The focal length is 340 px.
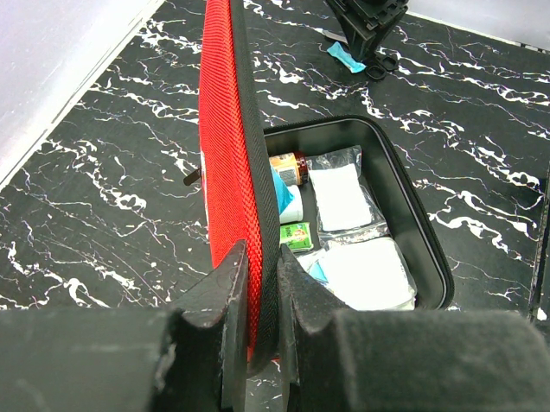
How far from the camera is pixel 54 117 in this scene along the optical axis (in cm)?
51.8

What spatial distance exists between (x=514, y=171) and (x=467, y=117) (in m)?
0.107

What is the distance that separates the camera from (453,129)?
0.521 meters

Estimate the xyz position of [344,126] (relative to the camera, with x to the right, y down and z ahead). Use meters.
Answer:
(0.087, -0.100, 0.428)

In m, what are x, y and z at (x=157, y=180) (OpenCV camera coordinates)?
(-0.166, -0.035, 0.476)

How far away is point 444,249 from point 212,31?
39.4 cm

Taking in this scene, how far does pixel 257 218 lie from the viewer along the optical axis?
0.402 ft

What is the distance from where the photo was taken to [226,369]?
6.5 centimetres

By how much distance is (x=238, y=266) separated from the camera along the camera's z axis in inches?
4.37

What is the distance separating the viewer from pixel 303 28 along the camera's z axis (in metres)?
0.607

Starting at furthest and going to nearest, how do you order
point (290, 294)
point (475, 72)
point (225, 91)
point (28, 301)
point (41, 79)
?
point (475, 72)
point (41, 79)
point (28, 301)
point (225, 91)
point (290, 294)

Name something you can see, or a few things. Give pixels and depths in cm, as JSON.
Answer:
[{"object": "small green box", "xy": [296, 233], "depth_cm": 41.4}]

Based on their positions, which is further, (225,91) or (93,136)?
(93,136)

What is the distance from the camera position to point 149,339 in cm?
3.4

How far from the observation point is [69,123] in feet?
1.686

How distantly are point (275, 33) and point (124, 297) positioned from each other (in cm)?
49.6

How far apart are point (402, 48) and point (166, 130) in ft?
1.392

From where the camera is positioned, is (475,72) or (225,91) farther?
(475,72)
